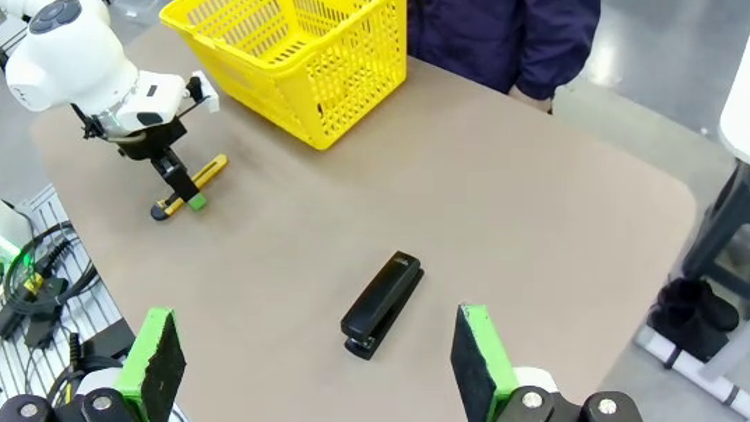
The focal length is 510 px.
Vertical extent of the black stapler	4 centimetres.
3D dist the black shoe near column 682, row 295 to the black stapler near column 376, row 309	116 centimetres.
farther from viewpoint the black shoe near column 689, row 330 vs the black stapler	The black shoe.
